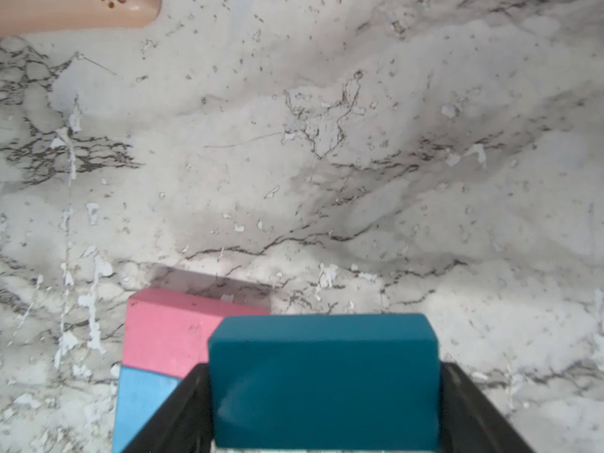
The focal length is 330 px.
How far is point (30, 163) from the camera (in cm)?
16.2
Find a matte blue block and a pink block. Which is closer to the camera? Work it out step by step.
Matte blue block: pixel (319, 382), depth ≈ 8.3 cm
Pink block: pixel (173, 322), depth ≈ 14.1 cm
Comparison: 8.3 < 14.1
Closer to the camera: matte blue block
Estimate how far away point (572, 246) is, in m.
0.135
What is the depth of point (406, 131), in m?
0.141
